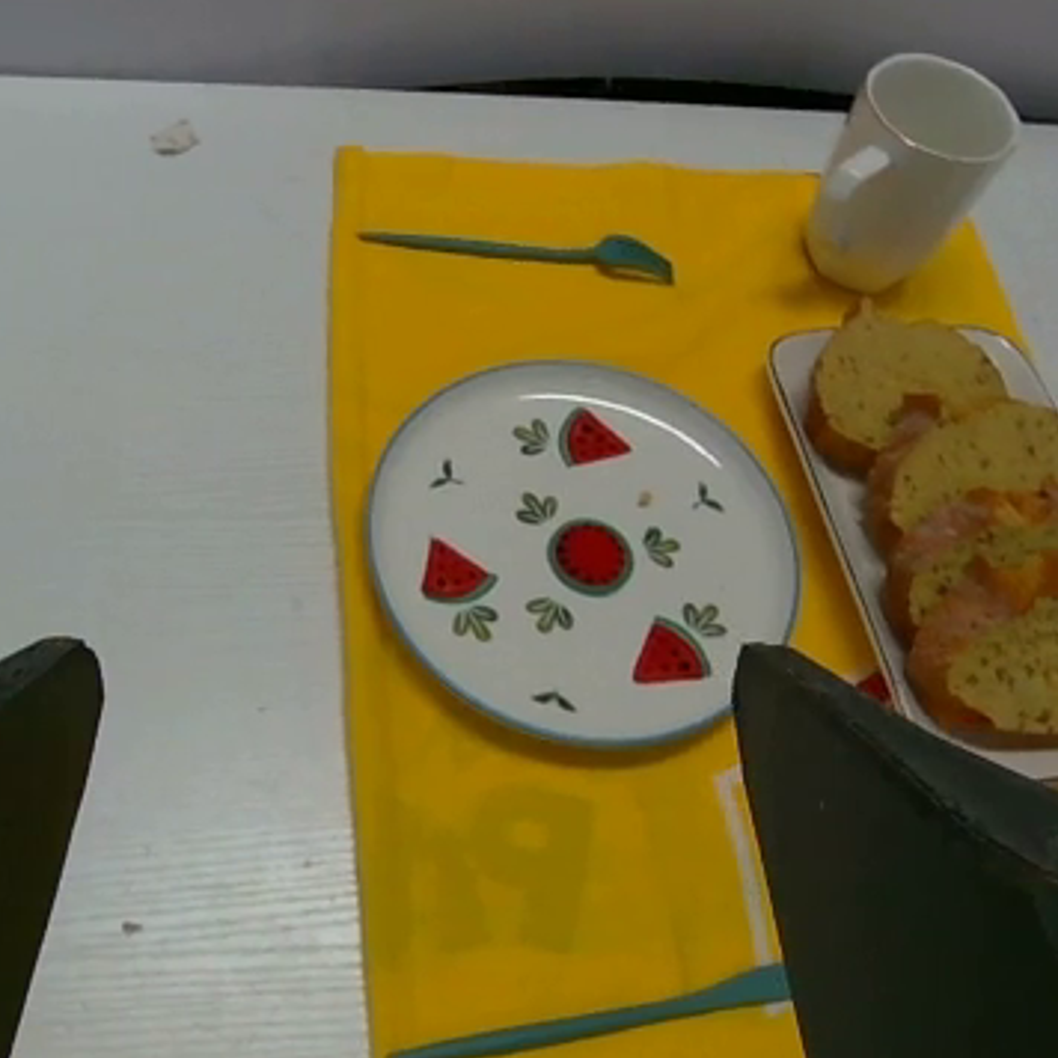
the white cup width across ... 7.7 cm
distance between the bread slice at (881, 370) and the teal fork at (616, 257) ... 16.0 cm
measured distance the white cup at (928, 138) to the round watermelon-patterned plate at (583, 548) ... 30.7 cm
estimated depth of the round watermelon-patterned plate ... 55.0 cm
